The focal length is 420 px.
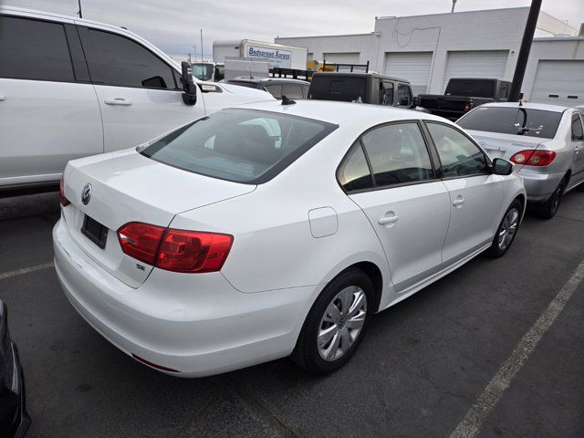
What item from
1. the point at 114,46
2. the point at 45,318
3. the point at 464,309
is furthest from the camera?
the point at 114,46

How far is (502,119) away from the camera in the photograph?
6141mm

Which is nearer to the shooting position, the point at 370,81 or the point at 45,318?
the point at 45,318

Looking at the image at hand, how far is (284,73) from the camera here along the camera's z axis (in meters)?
20.3

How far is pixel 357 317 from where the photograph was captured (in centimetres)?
260

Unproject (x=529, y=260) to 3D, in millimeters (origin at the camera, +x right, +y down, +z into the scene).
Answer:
(2606, 455, 4602)

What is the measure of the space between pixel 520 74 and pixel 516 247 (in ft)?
20.2

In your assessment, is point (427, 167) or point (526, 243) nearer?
point (427, 167)

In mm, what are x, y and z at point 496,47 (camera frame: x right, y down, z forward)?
(11201, -9355, 22953)

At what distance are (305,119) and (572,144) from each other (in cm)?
520

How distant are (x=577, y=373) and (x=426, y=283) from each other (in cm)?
109

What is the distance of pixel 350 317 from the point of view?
2.54 m

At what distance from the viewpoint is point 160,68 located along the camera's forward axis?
4969mm

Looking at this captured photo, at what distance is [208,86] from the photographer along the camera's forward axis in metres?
5.48

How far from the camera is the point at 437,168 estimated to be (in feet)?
10.4

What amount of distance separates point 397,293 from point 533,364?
3.29 feet

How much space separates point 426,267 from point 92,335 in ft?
7.79

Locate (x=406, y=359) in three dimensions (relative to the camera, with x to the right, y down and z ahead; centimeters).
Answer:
(76, 93, 277)

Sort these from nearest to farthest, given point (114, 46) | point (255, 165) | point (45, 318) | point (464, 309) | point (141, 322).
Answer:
1. point (141, 322)
2. point (255, 165)
3. point (45, 318)
4. point (464, 309)
5. point (114, 46)

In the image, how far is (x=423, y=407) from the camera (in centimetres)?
235

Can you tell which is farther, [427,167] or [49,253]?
[49,253]

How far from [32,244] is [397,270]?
342 cm

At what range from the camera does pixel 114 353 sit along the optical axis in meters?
2.60
